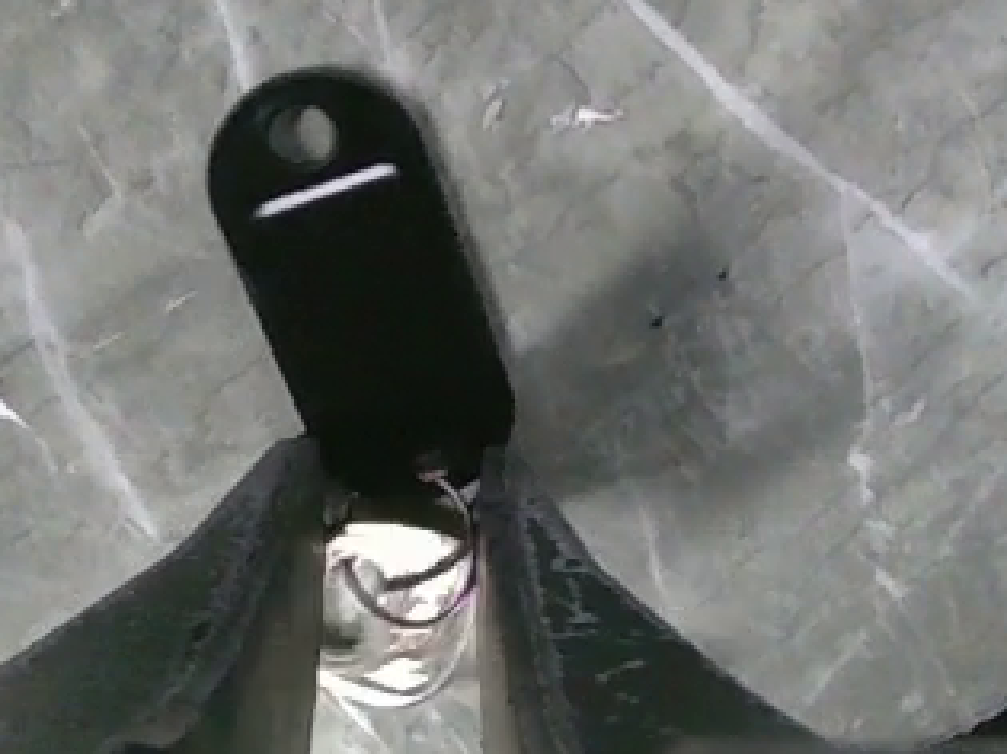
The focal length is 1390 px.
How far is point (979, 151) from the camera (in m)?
0.134
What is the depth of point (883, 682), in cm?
16.3
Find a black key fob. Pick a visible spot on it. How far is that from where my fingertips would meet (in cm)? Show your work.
Where the fingertips would meet: pixel (406, 471), depth ≈ 14.9 cm
Black key fob: pixel (330, 190), depth ≈ 13.7 cm
Forward = object depth - fingertip depth = 13.7 - 14.9 = -1.2 cm
Right of the fingertips ≈ -0.7 cm
Down from the fingertips ≈ -2.9 cm
Total distance = √(forward² + right² + down²) = √((-1.2)² + (-0.7)² + (-2.9)²) = 3.2 cm
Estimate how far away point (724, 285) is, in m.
0.141
